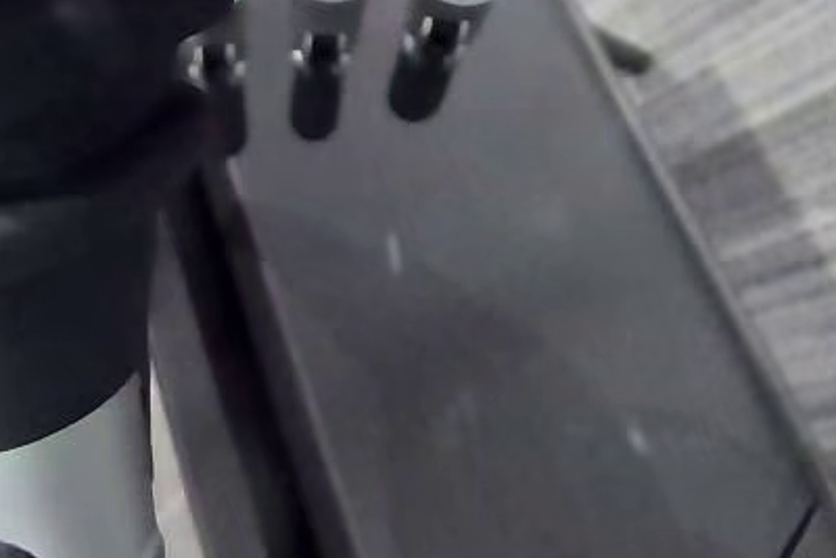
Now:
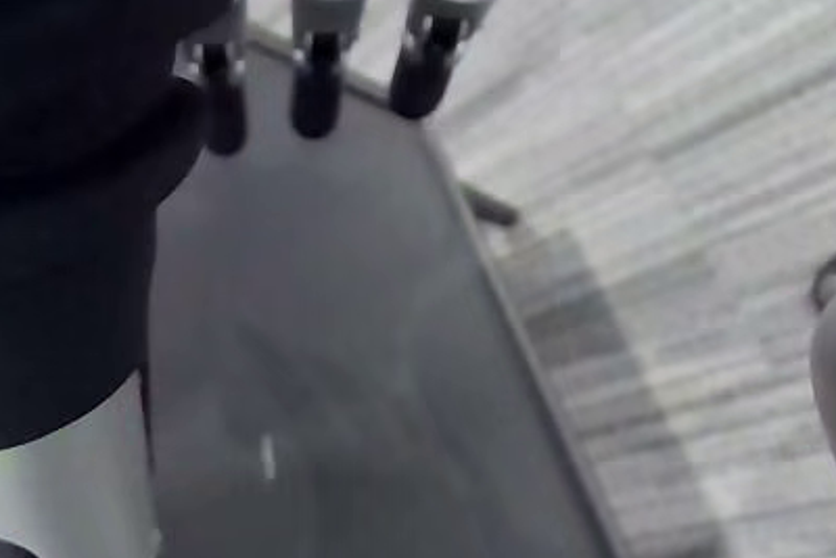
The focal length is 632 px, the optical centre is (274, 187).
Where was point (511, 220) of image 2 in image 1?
[643, 65]
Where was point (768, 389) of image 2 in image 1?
out of view
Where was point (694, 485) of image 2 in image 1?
out of view
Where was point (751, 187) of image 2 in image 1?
out of view
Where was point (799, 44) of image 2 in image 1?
out of view
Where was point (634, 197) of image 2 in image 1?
[791, 21]
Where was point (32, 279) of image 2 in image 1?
on the gripper
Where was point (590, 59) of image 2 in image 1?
out of view
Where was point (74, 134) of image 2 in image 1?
on the gripper
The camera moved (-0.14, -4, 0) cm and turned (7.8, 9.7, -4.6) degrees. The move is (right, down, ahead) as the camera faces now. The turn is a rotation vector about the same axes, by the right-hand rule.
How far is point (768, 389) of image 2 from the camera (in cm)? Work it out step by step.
Match in image 1: out of view, so can't triangulate
Depth by eye ≈ 52.9 cm
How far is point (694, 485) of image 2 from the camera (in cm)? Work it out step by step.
Match in image 1: out of view, so can't triangulate
Depth by eye ≈ 55.9 cm
